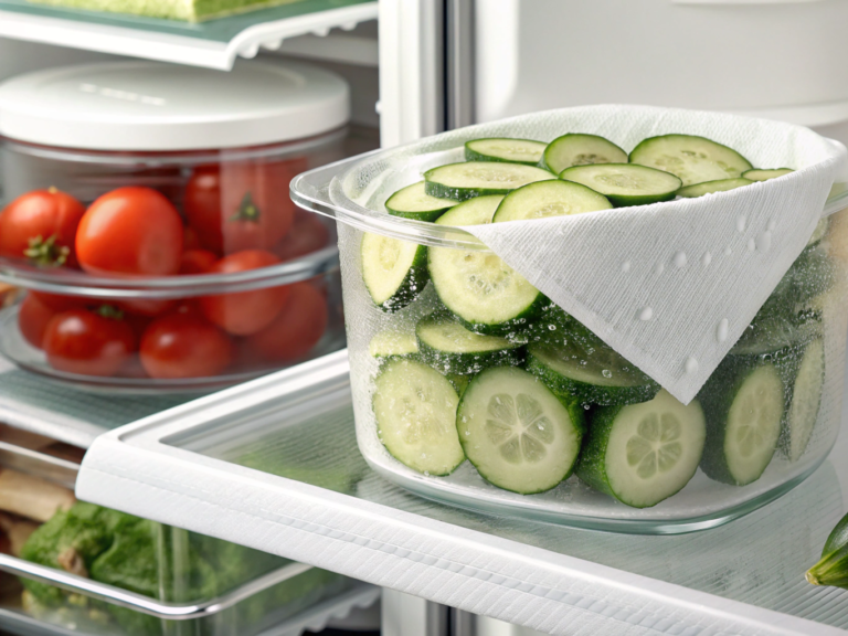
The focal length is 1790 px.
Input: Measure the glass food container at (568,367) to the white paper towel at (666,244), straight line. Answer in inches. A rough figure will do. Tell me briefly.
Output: About 2in.
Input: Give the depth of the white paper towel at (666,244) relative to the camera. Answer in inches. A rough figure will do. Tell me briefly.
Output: Maybe 24in.
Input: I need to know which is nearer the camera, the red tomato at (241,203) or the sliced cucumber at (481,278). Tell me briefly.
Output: Pretty sure it's the sliced cucumber.
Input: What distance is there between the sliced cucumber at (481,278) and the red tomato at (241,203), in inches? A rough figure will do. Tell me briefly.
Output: Just about 13in.
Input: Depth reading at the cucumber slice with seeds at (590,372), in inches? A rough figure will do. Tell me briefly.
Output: 24in.
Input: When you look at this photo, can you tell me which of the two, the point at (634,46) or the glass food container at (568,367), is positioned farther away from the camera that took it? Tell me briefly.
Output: The point at (634,46), by depth.
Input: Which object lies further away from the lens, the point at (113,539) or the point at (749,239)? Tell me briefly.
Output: Looks like the point at (113,539).
